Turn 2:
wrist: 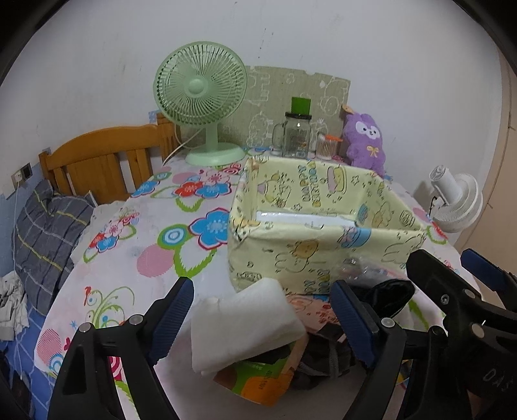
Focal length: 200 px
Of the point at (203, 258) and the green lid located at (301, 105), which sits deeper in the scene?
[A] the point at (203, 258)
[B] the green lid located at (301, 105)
[B]
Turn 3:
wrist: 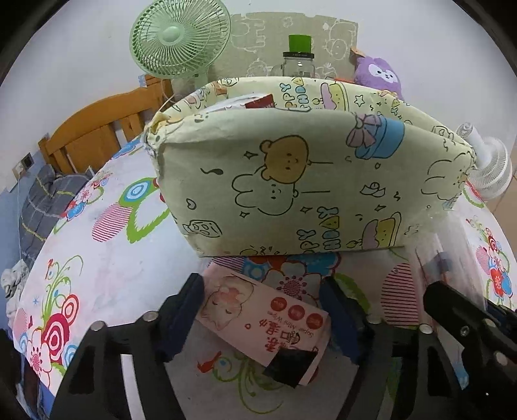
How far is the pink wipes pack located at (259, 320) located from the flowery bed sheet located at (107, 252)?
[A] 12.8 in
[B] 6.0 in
[B]
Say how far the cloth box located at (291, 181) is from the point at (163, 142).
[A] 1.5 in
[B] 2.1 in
[B]
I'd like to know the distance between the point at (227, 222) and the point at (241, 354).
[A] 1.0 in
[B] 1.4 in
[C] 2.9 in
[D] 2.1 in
[C]
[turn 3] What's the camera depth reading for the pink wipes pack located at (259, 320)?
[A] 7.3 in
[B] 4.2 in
[B]
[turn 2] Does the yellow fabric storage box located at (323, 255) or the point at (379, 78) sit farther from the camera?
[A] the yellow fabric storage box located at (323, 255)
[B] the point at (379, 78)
[B]
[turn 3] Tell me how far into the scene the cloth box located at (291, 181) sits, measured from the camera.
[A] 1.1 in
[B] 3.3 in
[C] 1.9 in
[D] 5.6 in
[B]
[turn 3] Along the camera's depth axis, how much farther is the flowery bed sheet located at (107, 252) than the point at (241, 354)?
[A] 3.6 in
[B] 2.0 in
[B]
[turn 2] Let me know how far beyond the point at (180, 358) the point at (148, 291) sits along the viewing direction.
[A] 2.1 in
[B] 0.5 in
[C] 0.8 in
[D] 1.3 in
[A]
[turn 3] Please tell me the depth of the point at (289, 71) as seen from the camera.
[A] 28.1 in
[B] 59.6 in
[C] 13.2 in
[C]
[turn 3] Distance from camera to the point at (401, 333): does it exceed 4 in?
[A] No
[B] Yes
[A]
